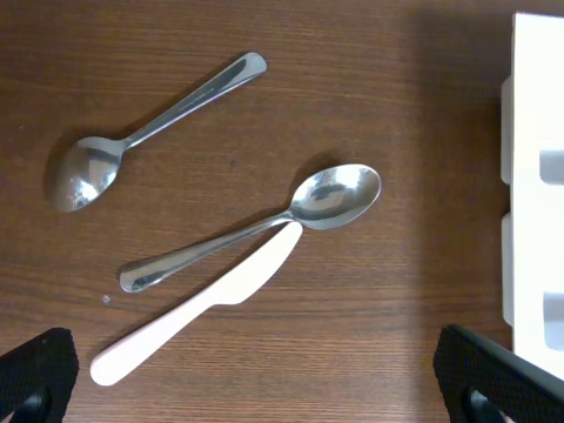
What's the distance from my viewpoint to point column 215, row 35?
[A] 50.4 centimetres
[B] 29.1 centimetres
B
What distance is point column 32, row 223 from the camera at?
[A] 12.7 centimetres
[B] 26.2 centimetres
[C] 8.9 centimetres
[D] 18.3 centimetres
B
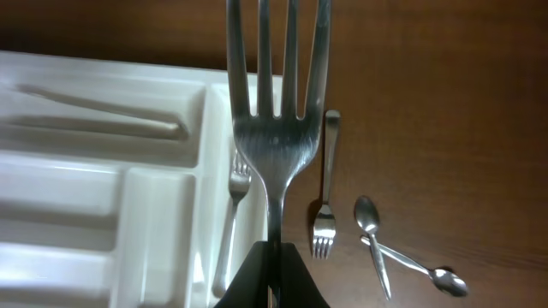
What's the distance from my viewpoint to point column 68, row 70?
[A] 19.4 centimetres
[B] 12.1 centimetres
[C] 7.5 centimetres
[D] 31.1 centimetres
D
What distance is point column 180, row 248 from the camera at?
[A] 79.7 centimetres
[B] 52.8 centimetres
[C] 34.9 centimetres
C
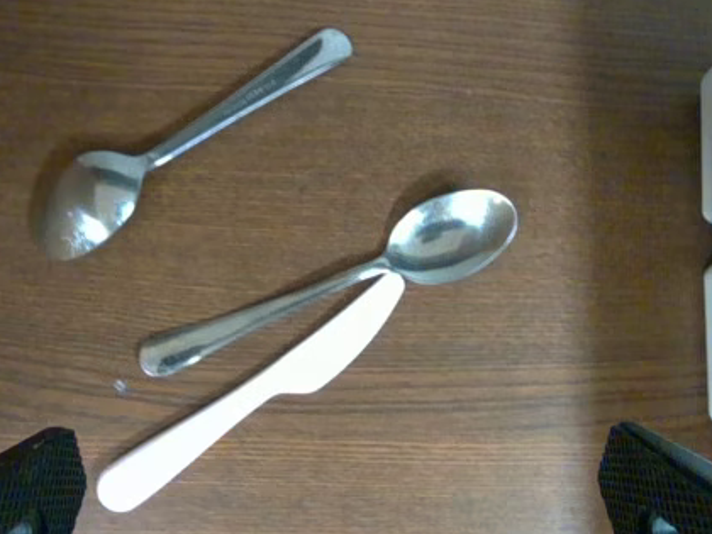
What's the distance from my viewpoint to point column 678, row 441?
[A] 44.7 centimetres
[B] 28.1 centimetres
B
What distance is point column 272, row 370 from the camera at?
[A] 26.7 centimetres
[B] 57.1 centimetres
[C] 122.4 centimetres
A
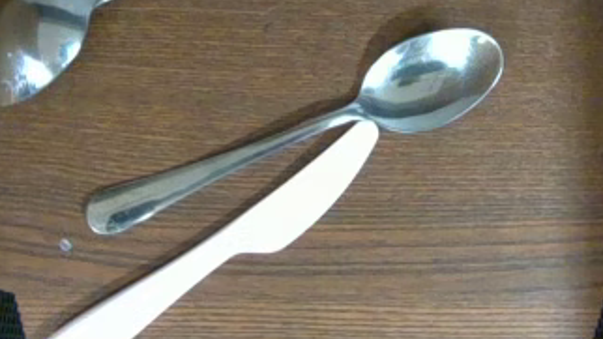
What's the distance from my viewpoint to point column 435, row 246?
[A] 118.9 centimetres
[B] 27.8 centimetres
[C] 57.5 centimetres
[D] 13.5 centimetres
B
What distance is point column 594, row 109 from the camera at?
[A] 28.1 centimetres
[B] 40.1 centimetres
A
